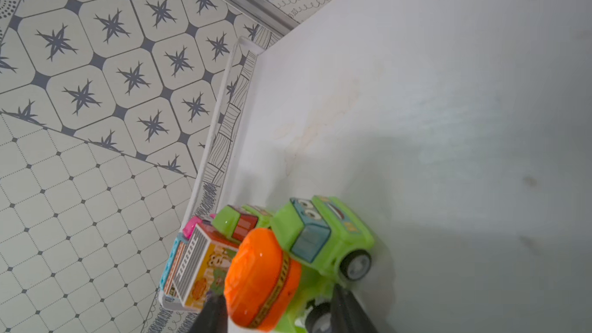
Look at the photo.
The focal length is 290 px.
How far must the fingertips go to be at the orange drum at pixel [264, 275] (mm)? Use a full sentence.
The orange drum at pixel [264, 275] sits 11 millimetres from the gripper's fingertips.

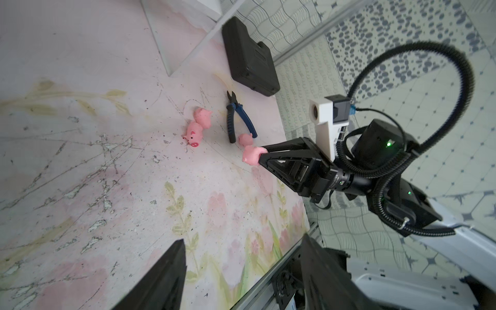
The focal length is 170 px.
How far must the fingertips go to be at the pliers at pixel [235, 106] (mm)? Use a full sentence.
The pliers at pixel [235, 106] sits 424 millimetres from the gripper's fingertips.

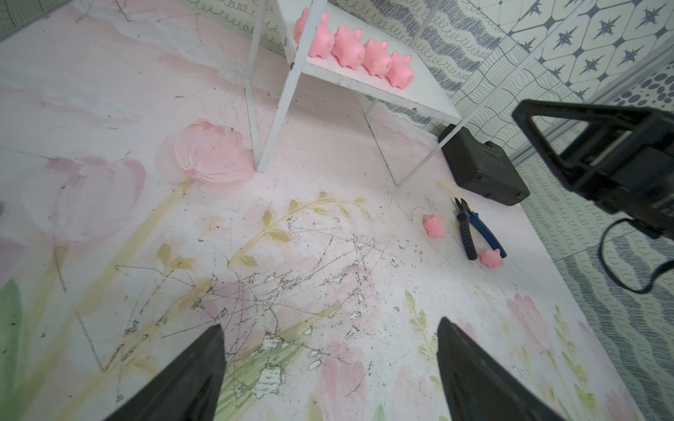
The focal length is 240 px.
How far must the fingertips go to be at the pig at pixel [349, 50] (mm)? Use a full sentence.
The pig at pixel [349, 50] sits 256 millimetres from the gripper's fingertips.

